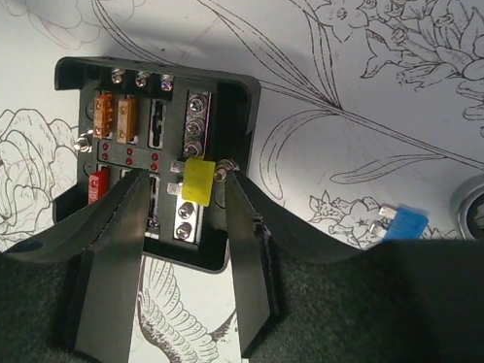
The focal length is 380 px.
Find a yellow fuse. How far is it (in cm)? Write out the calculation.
Position in the image: (199, 171)
Endpoints: (194, 201), (201, 160)
Span in pixels = sqrt((201 - 194)**2 + (201 - 160)**2) = 42 px
True span ~ 1.8 cm
Depth = focal length * true span / span in pixels = 380 * 1.8 / 42 = 16.3 cm
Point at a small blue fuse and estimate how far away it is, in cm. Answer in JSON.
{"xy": [406, 222], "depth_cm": 16.7}
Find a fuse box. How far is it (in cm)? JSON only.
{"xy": [175, 122], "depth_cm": 16.5}
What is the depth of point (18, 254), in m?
0.066
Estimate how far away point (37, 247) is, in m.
0.072
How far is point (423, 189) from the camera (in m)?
0.165
